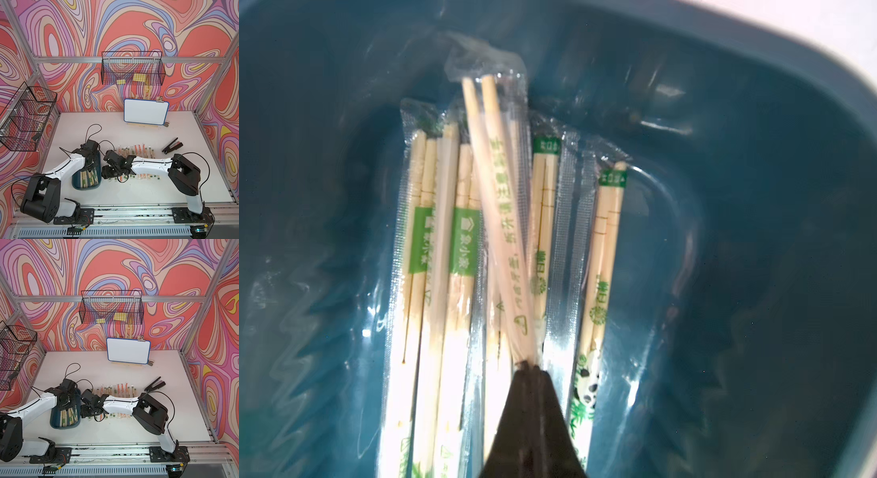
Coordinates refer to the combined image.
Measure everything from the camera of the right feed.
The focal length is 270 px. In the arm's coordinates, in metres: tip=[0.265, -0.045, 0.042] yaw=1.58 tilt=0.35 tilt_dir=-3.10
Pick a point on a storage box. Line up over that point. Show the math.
Storage box: at (744, 108)
Where the gripper would land: (528, 346)
Gap right in the image ≈ 0.052 m
Gap up in the image ≈ 0.082 m
Image right, in the arm's axes = (cos(yaw), sin(yaw)) = (cos(1.58), sin(1.58)) = (-0.009, 1.000)
Image up, in the arm's axes = (-sin(yaw), cos(yaw)) = (-1.000, -0.009)
Move = gap right × image right + gap up × image up = 0.052 × (-0.009, 1.000) + 0.082 × (-1.000, -0.009) = (-0.082, 0.051) m
Target = tip + move = (0.265, -0.045) + (-0.082, 0.051) = (0.183, 0.006) m
Distance to move = √((-0.082)² + 0.051²) = 0.097 m
Lined up to begin with (within 0.02 m)? 0.097 ≥ 0.02, so no
